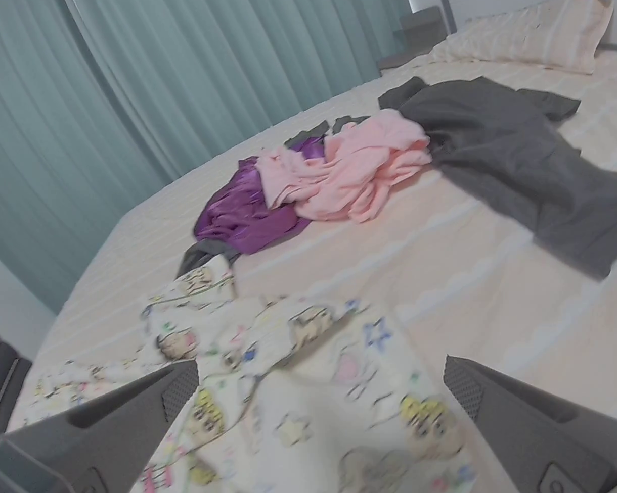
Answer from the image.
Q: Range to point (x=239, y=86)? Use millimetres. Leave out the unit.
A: 1229
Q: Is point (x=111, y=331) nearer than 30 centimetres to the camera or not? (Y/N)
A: N
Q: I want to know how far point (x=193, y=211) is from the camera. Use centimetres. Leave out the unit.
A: 63.4
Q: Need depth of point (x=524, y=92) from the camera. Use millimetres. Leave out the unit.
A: 312
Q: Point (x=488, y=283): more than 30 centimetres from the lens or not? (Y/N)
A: N
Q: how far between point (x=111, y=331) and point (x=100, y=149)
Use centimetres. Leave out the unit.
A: 134.9
